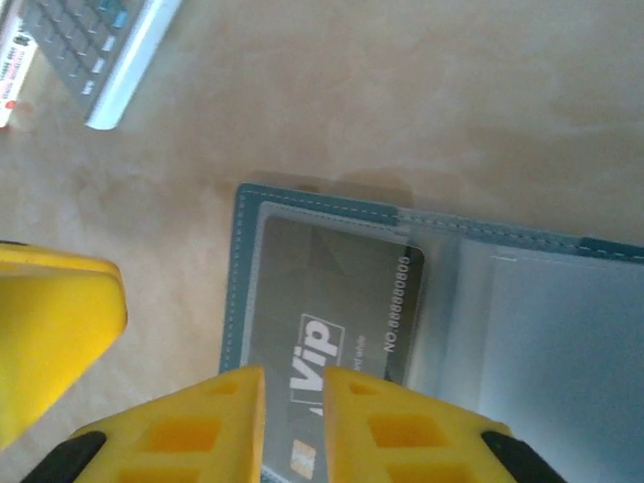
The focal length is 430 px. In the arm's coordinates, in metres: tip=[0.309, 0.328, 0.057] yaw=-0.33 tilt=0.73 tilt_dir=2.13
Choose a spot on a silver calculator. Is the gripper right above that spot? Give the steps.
Silver calculator: pixel (100, 11)
Where the gripper would land: (366, 346)
Offset right in the picture: about -0.108 m
Offset up in the picture: about 0.120 m
Picture right, in the arm's axes = (cos(yaw), sin(yaw)) = (cos(-0.33), sin(-0.33)) = (0.946, -0.324)
Picture up, in the arm's axes = (-sin(yaw), cos(yaw)) = (0.324, 0.946)
Move = offset right * picture right + offset up * picture up = -0.108 * (0.946, -0.324) + 0.120 * (0.324, 0.946) = (-0.063, 0.149) m
New position = tip + move = (0.309, 0.328) + (-0.063, 0.149) = (0.246, 0.477) m
Length of the move = sqrt((-0.063)^2 + 0.149^2) = 0.162 m
Lined up (within 0.02 m)? 0.162 >= 0.02, so no
